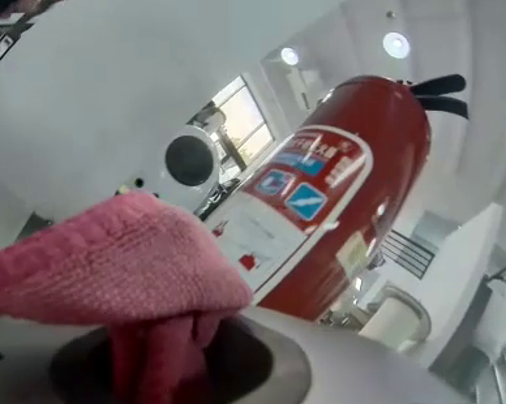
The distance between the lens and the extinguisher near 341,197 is 12.6 centimeters.
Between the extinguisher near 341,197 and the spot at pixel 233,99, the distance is 578.9 centimeters.
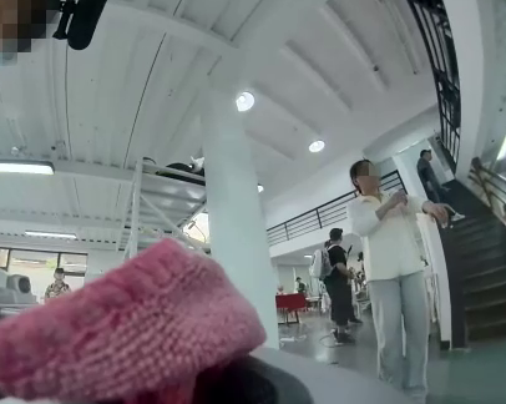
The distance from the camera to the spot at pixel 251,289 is 82.5 centimeters.
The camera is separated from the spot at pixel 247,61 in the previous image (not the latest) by 29.9 centimeters.
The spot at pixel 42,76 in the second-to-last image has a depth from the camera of 13.1 centimeters.
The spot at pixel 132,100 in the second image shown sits 147.1 centimeters from the camera.
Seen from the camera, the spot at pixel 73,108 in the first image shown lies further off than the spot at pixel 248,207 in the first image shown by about 3.5 centimeters.
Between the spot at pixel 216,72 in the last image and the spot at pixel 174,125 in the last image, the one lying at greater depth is the spot at pixel 174,125 in the last image.
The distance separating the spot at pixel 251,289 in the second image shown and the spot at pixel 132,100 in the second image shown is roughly 186.2 centimeters.
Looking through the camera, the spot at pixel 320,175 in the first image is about 13.2 centimeters away.
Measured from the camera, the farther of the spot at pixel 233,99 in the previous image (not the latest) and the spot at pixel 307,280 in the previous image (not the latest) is the spot at pixel 233,99 in the previous image (not the latest).
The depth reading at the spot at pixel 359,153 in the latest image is 602.4 centimeters.
